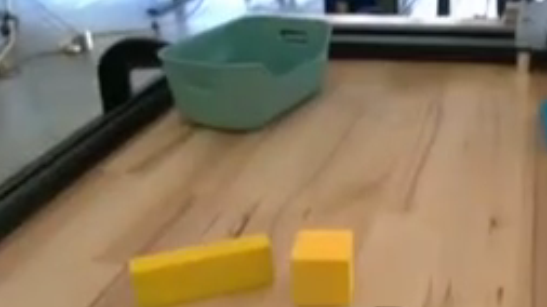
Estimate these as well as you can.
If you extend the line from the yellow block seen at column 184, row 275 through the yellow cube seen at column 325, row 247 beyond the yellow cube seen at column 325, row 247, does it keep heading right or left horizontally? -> Right.
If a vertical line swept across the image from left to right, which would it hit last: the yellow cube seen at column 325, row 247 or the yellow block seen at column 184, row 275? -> The yellow cube.
